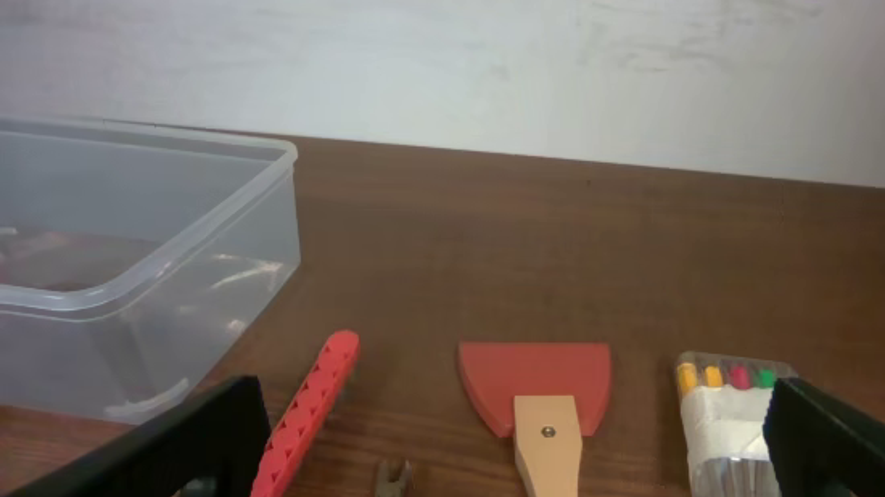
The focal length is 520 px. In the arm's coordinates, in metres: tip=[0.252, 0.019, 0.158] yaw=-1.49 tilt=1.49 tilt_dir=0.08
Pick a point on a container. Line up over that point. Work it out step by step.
Container: at (177, 214)
Going straight down, the gripper lands: below the image
Offset right in the image: about -0.249 m
Offset up in the image: about 0.273 m
Image right, in the arm's axes = (cos(yaw), sin(yaw)) = (cos(-1.49), sin(-1.49)) = (0.081, -0.997)
Image up, in the arm's axes = (-sin(yaw), cos(yaw)) = (0.997, 0.081)
Move = offset right * image right + offset up * image up = -0.249 * (0.081, -0.997) + 0.273 * (0.997, 0.081) = (0.252, 0.270) m
Goal = tip + move = (0.252, 0.019) + (0.252, 0.270) = (0.504, 0.289) m
Length of the move = sqrt(0.252^2 + 0.270^2) = 0.369 m
Lined up before moving (within 0.02 m)? 0.369 >= 0.02, so no
